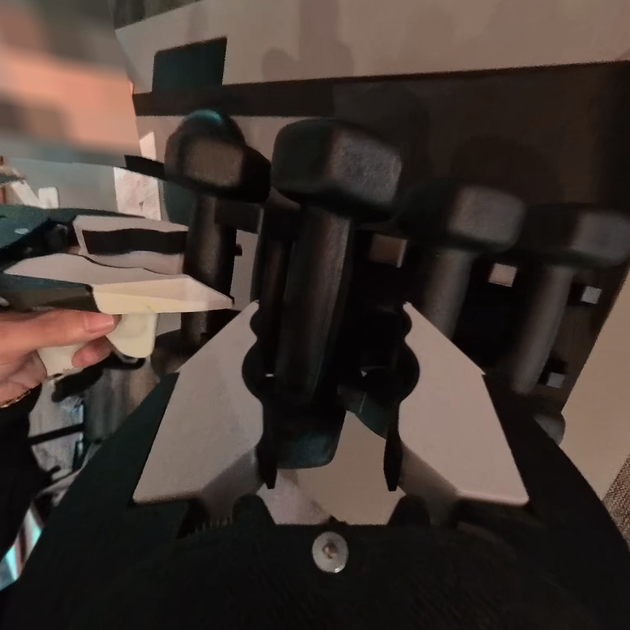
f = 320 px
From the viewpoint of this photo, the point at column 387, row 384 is 0.15 metres away.
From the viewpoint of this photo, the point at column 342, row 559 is 0.05 metres away.
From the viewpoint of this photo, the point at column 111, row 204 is 0.93 metres away.
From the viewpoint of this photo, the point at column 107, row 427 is 3.00 metres away.
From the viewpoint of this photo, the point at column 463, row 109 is 0.34 metres away.
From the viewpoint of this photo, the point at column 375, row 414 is 0.14 metres away.
